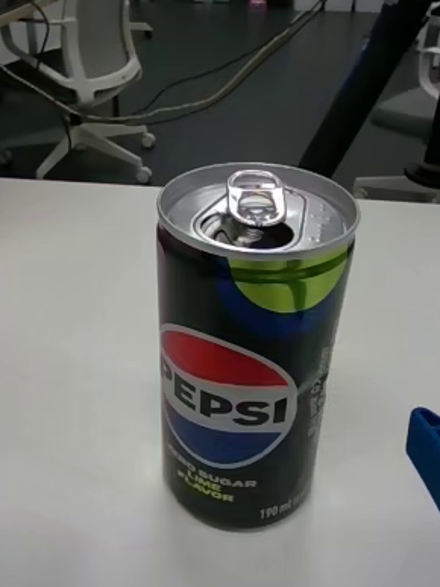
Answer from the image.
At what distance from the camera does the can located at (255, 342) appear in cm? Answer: 14.7
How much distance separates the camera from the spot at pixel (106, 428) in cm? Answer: 22.5
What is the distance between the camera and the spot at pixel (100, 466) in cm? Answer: 21.1
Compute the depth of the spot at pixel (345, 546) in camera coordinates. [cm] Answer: 18.9
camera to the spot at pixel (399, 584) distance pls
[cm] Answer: 18.0
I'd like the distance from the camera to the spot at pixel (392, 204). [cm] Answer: 39.2
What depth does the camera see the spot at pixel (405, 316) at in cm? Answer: 29.1
